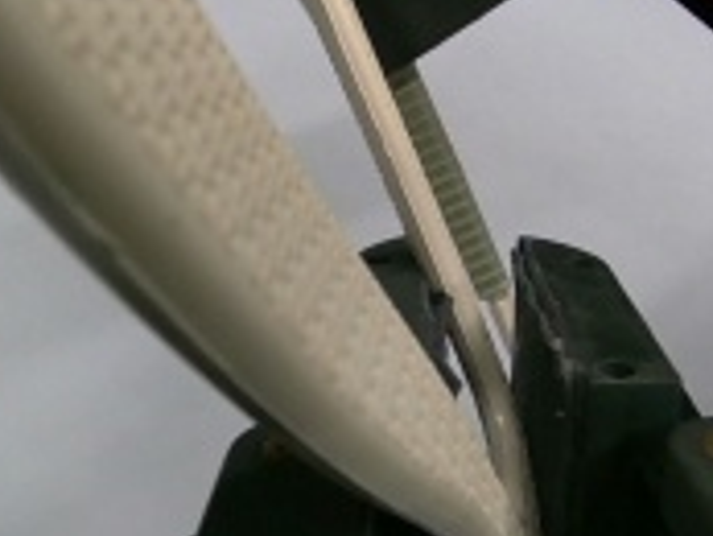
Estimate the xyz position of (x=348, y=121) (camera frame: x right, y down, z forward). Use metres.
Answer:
(-0.002, -0.049, 0.304)

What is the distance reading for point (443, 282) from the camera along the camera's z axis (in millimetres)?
112

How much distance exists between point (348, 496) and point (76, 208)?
37mm

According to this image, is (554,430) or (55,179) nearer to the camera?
(55,179)

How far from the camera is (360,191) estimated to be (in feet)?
0.931

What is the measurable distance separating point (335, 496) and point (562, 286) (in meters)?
0.040

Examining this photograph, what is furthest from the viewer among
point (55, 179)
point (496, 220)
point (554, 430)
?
point (496, 220)

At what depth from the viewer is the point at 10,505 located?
0.594ft

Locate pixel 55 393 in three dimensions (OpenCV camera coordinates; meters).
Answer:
(-0.066, 0.028, 0.200)

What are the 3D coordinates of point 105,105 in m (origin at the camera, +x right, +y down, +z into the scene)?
(-0.012, -0.007, 0.043)

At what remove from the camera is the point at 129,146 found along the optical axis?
4.4 centimetres

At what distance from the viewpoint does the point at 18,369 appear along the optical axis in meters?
0.201

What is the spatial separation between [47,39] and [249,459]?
4.6cm

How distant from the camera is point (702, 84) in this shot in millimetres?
429

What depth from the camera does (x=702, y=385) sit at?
28.2 centimetres

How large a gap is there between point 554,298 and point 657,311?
0.715 feet

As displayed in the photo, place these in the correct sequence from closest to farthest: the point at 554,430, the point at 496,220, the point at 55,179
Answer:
1. the point at 55,179
2. the point at 554,430
3. the point at 496,220

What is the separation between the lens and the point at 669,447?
0.074 m

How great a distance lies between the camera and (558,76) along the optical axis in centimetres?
38.1
